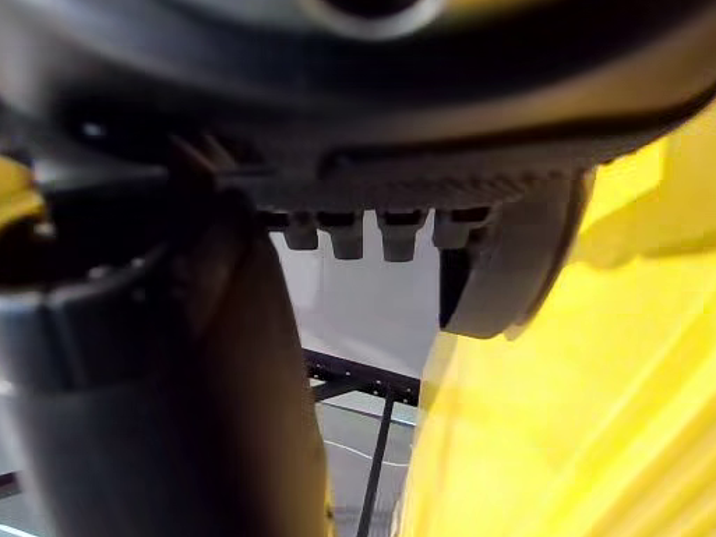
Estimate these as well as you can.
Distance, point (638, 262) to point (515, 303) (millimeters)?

59 millimeters.

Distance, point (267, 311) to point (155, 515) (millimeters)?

32 millimeters.

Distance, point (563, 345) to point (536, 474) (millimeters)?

52 millimeters.

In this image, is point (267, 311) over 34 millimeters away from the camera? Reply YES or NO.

YES.

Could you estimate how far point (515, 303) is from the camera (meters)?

0.198 meters.

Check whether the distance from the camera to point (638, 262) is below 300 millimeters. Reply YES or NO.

YES.

